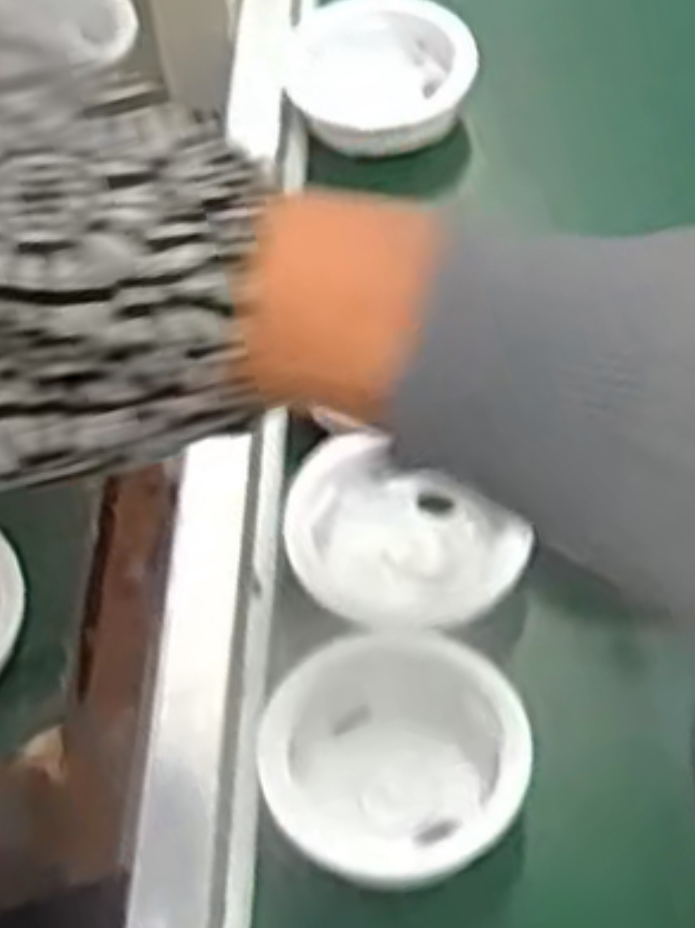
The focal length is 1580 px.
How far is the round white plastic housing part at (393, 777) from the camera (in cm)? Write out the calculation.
Opposite edges: (257, 760), (532, 760)
Actual size ≈ 7.6 cm
Size in pixels = 532 - 257 = 275 px
Distance = focal length · actual size / size in pixels = 1580 · 7.6 / 275 = 43.7 cm
